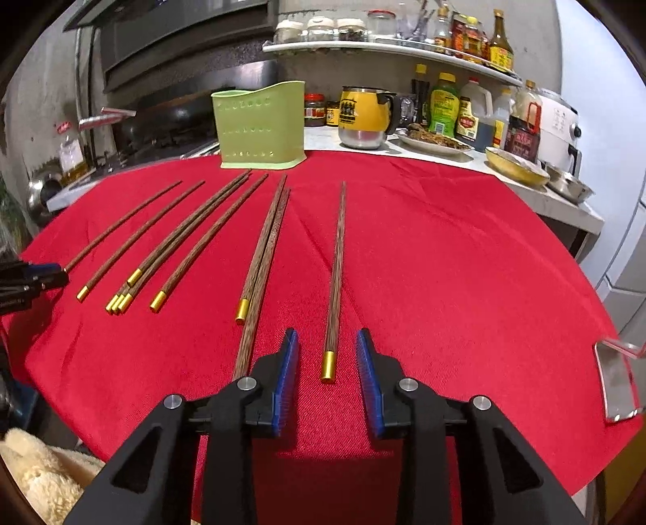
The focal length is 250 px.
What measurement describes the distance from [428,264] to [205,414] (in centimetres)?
17.5

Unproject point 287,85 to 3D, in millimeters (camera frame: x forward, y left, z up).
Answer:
(265, 53, 260)

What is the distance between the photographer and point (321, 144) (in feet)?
1.598

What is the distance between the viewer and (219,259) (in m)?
0.185

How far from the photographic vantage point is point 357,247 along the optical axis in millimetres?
197

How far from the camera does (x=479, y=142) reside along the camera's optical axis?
58.7 centimetres

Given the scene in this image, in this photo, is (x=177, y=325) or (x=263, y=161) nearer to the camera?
(x=177, y=325)

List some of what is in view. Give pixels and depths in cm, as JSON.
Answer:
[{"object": "single chopstick", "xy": [336, 279], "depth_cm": 16.8}, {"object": "red cloth", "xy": [443, 282], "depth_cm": 16.8}]

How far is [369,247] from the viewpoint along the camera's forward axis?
197 mm

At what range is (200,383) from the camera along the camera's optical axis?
0.362 ft

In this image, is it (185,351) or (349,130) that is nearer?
(185,351)

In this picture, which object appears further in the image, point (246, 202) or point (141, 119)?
point (141, 119)

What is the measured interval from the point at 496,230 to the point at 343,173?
0.690 feet

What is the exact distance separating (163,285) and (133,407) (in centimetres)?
9.8

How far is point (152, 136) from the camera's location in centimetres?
54.5

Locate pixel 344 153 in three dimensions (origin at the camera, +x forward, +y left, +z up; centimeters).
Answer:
(40.4, -3.3, 21.7)

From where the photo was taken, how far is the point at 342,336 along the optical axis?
13.6 cm

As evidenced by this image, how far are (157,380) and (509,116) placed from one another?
904 mm
